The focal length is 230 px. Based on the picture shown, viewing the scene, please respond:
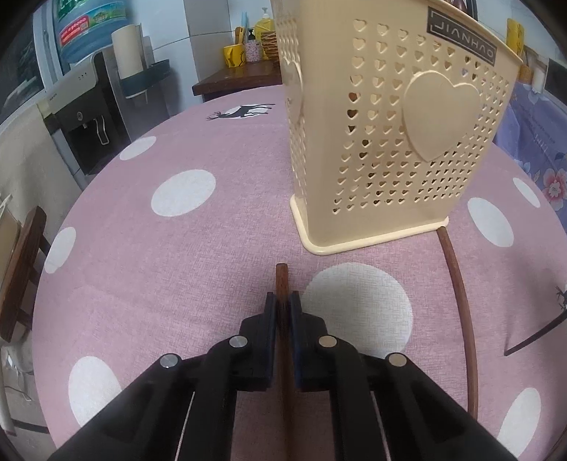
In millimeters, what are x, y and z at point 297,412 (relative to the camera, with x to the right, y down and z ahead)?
(7, 92, 87)

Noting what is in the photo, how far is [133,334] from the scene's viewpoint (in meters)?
0.115

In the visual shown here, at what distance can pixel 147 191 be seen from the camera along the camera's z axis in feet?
0.693

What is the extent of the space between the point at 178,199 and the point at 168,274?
83mm

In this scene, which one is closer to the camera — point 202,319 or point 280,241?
point 202,319

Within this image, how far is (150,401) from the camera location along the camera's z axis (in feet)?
0.141

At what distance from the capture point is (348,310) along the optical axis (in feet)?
0.402

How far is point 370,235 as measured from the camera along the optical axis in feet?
0.481

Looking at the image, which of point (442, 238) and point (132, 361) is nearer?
point (132, 361)

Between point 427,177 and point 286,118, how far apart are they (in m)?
0.242

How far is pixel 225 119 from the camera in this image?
1.029ft

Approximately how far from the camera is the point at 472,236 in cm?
14.9

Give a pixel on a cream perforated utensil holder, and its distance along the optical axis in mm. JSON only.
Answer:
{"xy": [392, 142], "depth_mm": 88}

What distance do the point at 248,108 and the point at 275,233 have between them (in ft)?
0.922

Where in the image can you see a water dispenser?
(88, 116)

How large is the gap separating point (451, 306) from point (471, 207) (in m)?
0.126

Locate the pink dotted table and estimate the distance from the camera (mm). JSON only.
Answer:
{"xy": [172, 252], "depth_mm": 157}

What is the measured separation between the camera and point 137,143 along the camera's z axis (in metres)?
0.306

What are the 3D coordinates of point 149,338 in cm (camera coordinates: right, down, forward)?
(-8.7, 6.9, 11.4)

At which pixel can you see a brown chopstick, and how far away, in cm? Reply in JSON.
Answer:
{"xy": [282, 277], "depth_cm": 13.8}

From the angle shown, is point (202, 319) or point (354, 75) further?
point (202, 319)
